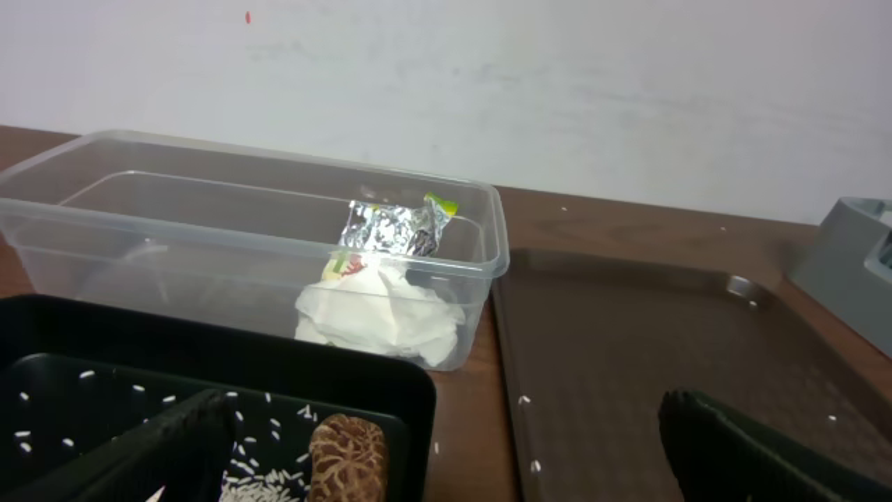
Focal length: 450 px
Question: What's the left-right separation from the fingertips to the dark brown tray seen at column 623, row 329?
Answer: 151 millimeters to the right

Question: What's the left-right separation from the fingertips to the black tray seen at column 66, row 336?
Answer: 237 millimeters to the left

Question: How far should the end effector advance along its axis to be level with the dark brown tray seen at column 623, row 329?
Answer: 252 millimeters

Question: How far forward of the tool tip is the black tray seen at column 66, row 336, along the tool axis?
Answer: 154 millimeters

